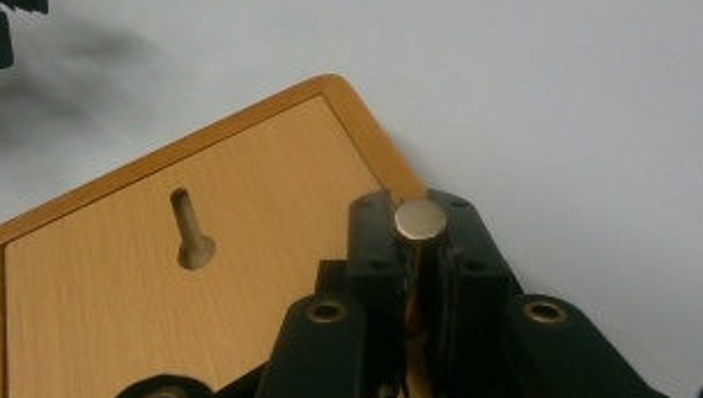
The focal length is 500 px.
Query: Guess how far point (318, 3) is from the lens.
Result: around 239mm
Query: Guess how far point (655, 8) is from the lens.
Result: around 189mm
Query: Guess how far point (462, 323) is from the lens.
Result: around 76mm
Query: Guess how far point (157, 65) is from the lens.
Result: around 233mm
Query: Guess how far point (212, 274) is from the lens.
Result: around 108mm
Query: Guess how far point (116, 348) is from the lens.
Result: around 101mm
